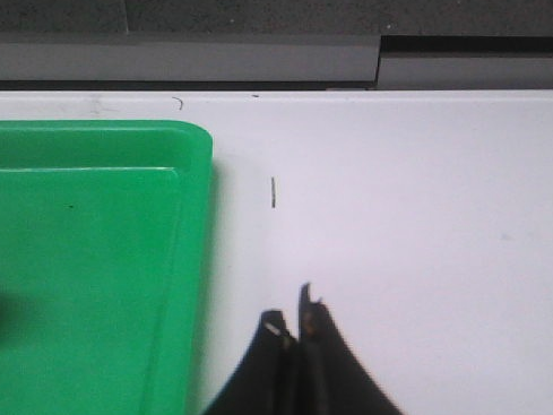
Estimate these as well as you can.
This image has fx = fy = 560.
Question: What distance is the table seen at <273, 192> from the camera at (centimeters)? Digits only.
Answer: 39.6

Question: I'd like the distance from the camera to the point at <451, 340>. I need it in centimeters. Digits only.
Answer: 29.0

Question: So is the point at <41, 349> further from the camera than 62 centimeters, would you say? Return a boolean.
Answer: false

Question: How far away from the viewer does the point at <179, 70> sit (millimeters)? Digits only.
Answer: 524

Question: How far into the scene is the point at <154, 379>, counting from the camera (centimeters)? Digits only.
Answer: 24.0

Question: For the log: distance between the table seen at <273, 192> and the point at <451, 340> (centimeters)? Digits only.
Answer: 16.2

